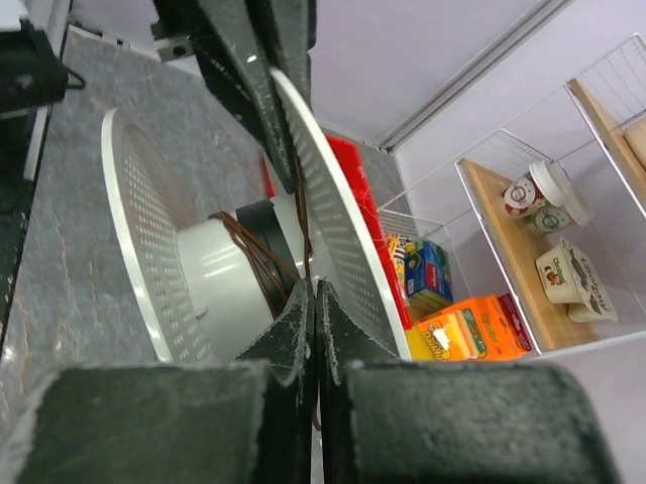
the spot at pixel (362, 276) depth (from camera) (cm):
13
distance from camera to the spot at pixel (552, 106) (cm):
73
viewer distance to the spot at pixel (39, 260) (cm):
42
